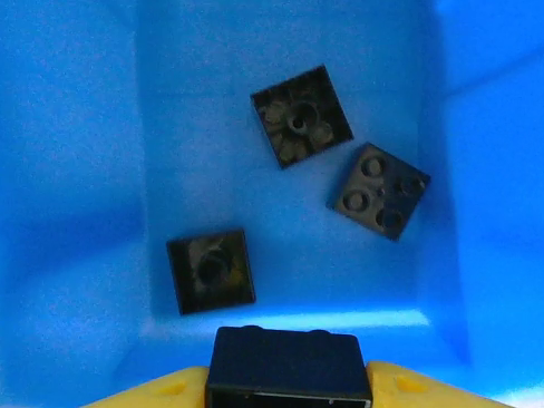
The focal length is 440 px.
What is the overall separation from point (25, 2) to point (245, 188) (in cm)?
10.7

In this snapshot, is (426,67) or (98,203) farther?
(426,67)

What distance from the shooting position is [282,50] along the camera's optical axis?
0.650ft

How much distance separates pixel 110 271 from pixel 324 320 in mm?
97

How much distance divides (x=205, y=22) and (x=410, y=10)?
0.092m

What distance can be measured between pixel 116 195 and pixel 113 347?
58 mm

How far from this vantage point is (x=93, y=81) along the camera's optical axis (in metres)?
0.156

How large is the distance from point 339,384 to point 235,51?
0.160 m

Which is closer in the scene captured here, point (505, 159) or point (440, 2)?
point (505, 159)

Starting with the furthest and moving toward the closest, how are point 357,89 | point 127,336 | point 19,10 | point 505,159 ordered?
point 357,89 > point 127,336 > point 505,159 > point 19,10

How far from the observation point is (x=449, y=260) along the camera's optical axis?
0.178 meters

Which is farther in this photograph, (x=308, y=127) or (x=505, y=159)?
(x=308, y=127)

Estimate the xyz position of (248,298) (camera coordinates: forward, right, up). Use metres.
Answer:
(0.182, -0.010, -0.039)

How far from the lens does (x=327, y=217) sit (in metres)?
0.200

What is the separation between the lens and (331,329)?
19.9 centimetres

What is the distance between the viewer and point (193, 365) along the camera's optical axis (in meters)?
0.178

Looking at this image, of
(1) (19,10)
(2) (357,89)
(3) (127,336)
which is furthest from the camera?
(2) (357,89)

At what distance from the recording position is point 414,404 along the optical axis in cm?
7.0

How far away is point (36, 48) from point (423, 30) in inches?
6.15

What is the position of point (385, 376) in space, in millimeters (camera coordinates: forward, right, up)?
(80, 21, -32)

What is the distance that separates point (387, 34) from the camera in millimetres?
198

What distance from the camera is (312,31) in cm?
19.8

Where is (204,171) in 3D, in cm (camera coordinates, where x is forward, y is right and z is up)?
(20.0, -3.0, 1.5)
